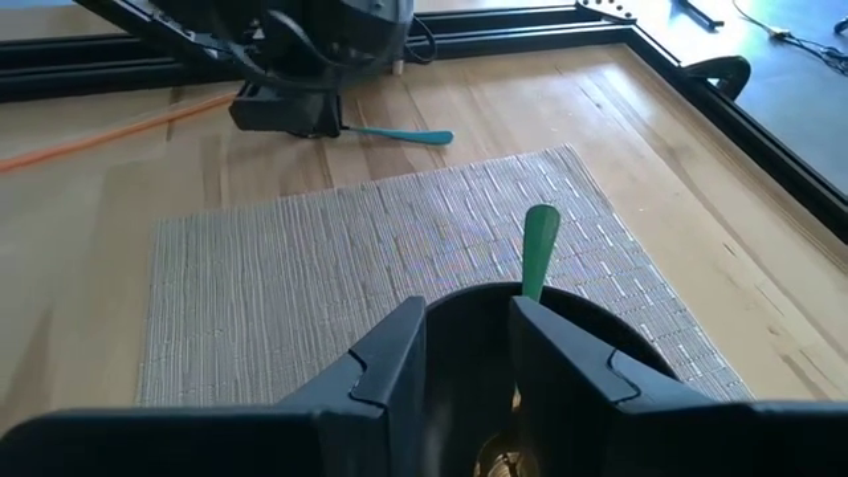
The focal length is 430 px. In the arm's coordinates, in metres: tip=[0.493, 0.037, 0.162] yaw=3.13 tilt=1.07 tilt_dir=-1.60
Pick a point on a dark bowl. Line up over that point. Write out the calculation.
Dark bowl: at (469, 388)
Where the gripper would land: (445, 459)
Offset right in the image ≈ 0.014 m
Offset up in the image ≈ 0.031 m
Image right, in the arm's axes = (cos(yaw), sin(yaw)) = (cos(3.13), sin(3.13)) = (-1.000, 0.012)
Image up, in the arm's axes = (-sin(yaw), cos(yaw)) = (-0.012, -1.000)
Move = offset right × image right + offset up × image up = 0.014 × (-1.000, 0.012) + 0.031 × (-0.012, -1.000) = (-0.014, -0.031) m
New position = tip + move = (0.493, 0.037) + (-0.014, -0.031) = (0.479, 0.006) m
Length of the move = √((-0.014)² + (-0.031)²) = 0.034 m
Lined up before moving (within 0.02 m)? 0.034 ≥ 0.02, so no
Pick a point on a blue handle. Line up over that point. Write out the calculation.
Blue handle: at (437, 138)
Where the gripper would land: (445, 459)
Offset right in the image ≈ 0.000 m
Offset up in the image ≈ 0.278 m
Image right, in the arm's axes = (cos(yaw), sin(yaw)) = (cos(3.13), sin(3.13)) = (-1.000, 0.012)
Image up, in the arm's axes = (-sin(yaw), cos(yaw)) = (-0.012, -1.000)
Move = offset right × image right + offset up × image up = 0.000 × (-1.000, 0.012) + 0.278 × (-0.012, -1.000) = (-0.003, -0.278) m
New position = tip + move = (0.493, 0.037) + (-0.003, -0.278) = (0.490, -0.241) m
Length of the move = √((-0.003)² + (-0.278)²) = 0.278 m
Lined up before moving (within 0.02 m)? 0.278 ≥ 0.02, so no
